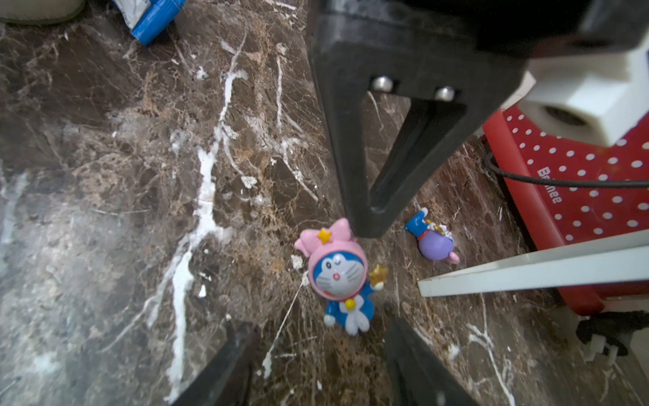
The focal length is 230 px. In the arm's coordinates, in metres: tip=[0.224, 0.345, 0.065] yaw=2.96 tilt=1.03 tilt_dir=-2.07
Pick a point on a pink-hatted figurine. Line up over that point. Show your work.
Pink-hatted figurine: pixel (338, 271)
Spot straight below the gripper: (284, 330)
Offset right in the picture: about 0.004 m
Offset up in the picture: about 0.022 m
Picture right, in the arm's axes = (cos(yaw), sin(yaw)) = (cos(2.96), sin(2.96)) = (-0.984, 0.181)
Picture up, in the arm's axes = (-sin(yaw), cos(yaw)) = (-0.181, -0.984)
Move = offset right * picture right + offset up * picture up = 0.004 * (-0.984, 0.181) + 0.022 * (-0.181, -0.984) = (-0.008, -0.021) m
New position = tip + move = (0.224, 0.345) + (-0.008, -0.021) = (0.216, 0.324) m
Distance to move = sqrt((-0.008)^2 + (-0.021)^2) = 0.022 m
Lined up already (within 0.02 m)? 0.022 >= 0.02, so no
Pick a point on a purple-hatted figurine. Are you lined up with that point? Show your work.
Purple-hatted figurine: pixel (433, 242)
Spot straight below the gripper: (284, 330)
Offset right in the picture: about 0.116 m
Offset up in the picture: about 0.062 m
Picture right, in the arm's axes = (cos(yaw), sin(yaw)) = (cos(2.96), sin(2.96)) = (-0.984, 0.181)
Picture up, in the arm's axes = (-sin(yaw), cos(yaw)) = (-0.181, -0.984)
Move = offset right * picture right + offset up * picture up = 0.116 * (-0.984, 0.181) + 0.062 * (-0.181, -0.984) = (-0.125, -0.040) m
New position = tip + move = (0.224, 0.345) + (-0.125, -0.040) = (0.099, 0.305) m
Distance to move = sqrt((-0.125)^2 + (-0.040)^2) = 0.131 m
Lined up (within 0.02 m)? 0.131 >= 0.02, so no
